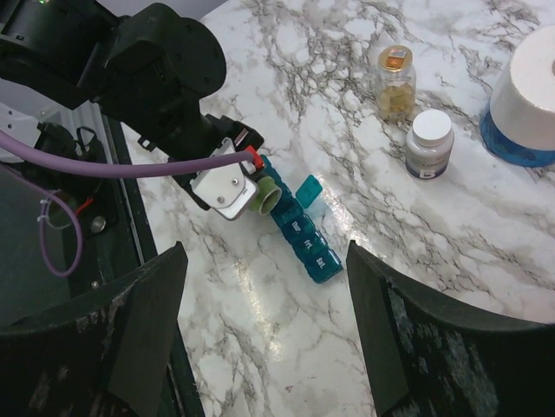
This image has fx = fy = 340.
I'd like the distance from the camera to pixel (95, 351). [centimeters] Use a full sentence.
From the lens, pixel (95, 351) is about 7.5 centimeters away.
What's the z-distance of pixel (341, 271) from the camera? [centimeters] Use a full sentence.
The range from the camera to pixel (341, 271) is 42.0 centimeters.
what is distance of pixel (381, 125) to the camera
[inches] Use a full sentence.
Seen from the camera, pixel (381, 125) lies at a depth of 18.8 inches.
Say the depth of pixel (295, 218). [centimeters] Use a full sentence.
Pixel (295, 218) is at a depth of 43.8 centimeters.
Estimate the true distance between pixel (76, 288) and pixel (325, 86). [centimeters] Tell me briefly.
Straight-line distance, pixel (76, 288) to pixel (325, 86): 50.3 centimeters.
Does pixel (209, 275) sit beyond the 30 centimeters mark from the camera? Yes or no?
yes
